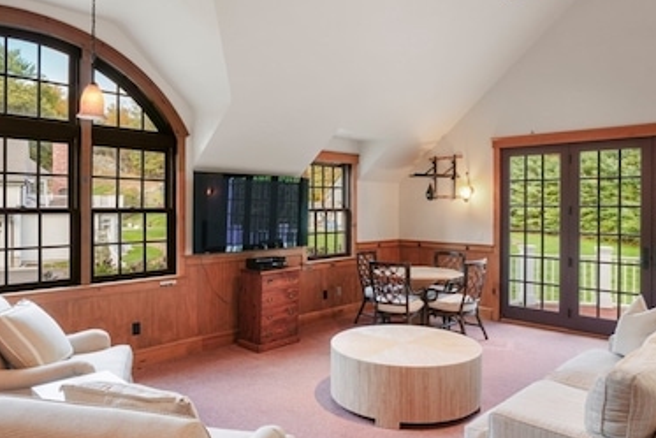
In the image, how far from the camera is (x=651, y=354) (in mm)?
2315

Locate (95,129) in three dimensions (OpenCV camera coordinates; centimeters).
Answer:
(-209, -81, 444)

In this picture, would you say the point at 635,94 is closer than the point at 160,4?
No

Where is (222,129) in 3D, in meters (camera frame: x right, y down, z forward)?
(-1.00, -0.85, 4.67)

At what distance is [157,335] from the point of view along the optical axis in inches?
190

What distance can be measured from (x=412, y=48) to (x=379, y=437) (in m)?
3.67

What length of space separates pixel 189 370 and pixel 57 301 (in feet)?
4.19

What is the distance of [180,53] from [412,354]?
3.17 m

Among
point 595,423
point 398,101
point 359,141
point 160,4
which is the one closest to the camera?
point 595,423

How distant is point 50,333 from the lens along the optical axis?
313 centimetres

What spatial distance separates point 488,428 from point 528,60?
16.7ft

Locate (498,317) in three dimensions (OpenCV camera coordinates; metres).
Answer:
(2.24, 1.29, 6.47)

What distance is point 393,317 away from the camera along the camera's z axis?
5997 millimetres

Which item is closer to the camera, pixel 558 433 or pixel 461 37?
pixel 558 433

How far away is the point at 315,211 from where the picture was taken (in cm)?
668

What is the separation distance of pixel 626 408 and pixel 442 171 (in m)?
5.26

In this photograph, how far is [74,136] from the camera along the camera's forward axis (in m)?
4.34

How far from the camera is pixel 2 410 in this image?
4.84ft

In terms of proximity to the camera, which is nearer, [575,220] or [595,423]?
[595,423]

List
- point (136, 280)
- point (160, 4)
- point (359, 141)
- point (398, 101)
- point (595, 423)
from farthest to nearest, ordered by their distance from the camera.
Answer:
1. point (359, 141)
2. point (398, 101)
3. point (136, 280)
4. point (160, 4)
5. point (595, 423)

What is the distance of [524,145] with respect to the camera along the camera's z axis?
621 centimetres

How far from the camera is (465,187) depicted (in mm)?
6769

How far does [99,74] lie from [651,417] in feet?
15.5
